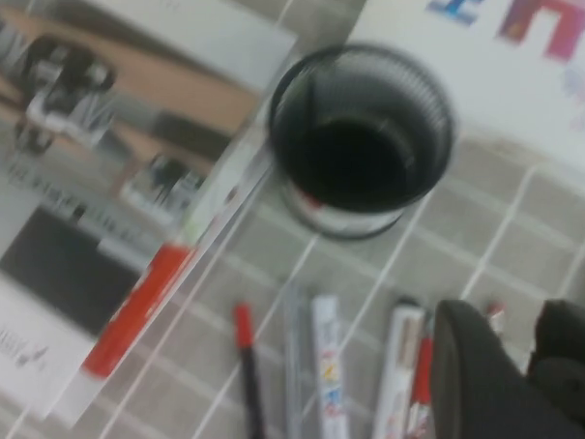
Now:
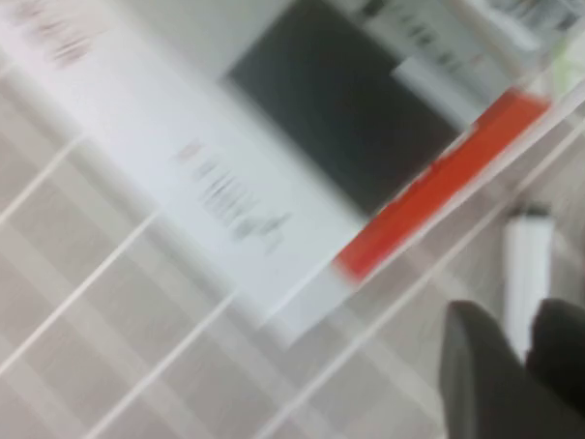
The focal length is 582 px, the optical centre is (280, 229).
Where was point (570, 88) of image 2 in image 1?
[198, 237]
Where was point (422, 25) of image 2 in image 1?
[107, 218]
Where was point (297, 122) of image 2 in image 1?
[44, 287]
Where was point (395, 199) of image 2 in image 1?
[113, 321]
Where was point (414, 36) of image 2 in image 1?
[105, 225]
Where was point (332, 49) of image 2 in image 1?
[58, 240]
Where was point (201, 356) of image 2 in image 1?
out of view
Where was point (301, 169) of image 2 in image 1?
[51, 315]
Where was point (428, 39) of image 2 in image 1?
[113, 226]
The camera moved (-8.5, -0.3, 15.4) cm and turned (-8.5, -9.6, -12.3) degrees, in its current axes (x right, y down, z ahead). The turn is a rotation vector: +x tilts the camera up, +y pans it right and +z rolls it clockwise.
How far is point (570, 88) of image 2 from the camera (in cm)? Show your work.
In image 1: (198, 237)
Lens distortion: small
Corrected for the turn = (198, 237) rotated by (8.5, 9.6, 12.3) degrees = (305, 144)
Shift in x = 305 - 570 = -265 px
Pixels from centre = 305 - 280 = 25 px
Depth = (focal length * move right - pixels from centre * move ahead) / shift = (582 * (-8.5) - 25 * 15.4) / (-265) = (-4947 - 385) / (-265) = -5332 / (-265) = 20.1 cm
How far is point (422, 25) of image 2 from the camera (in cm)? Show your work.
In image 1: (107, 218)
Lens distortion: small
Corrected for the turn = (107, 218) rotated by (8.5, 9.6, 12.3) degrees = (222, 107)
Shift in x = 222 - 422 = -200 px
Pixels from centre = 222 - 280 = -58 px
Depth = (focal length * move right - pixels from centre * move ahead) / shift = (582 * (-8.5) - (-58) * 15.4) / (-200) = (-4947 - (-893.2)) / (-200) = -4053.8 / (-200) = 20.3 cm
